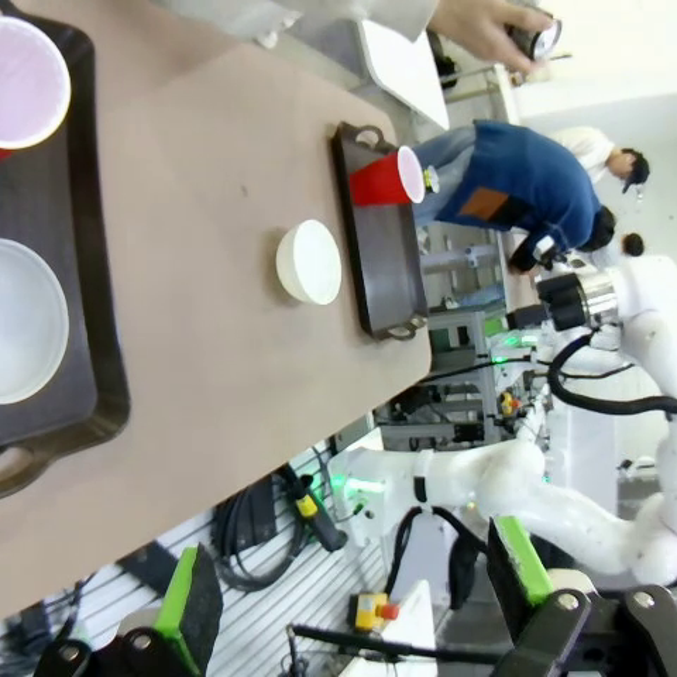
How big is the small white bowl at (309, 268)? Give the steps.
Physical size ≈ 10.9 cm
Opposite edges: (308, 220), (308, 302)
Apparent size = 302 - 220 = 82 px
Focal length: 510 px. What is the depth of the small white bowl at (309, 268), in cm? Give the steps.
Depth = focal length * physical size / apparent size = 510 * 10.9 / 82 = 67.8 cm
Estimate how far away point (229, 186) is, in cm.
60.3
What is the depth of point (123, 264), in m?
0.46
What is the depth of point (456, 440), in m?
2.60
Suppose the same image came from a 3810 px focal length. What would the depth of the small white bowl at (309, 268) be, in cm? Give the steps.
Depth = focal length * physical size / apparent size = 3810 * 10.9 / 82 = 506.5 cm
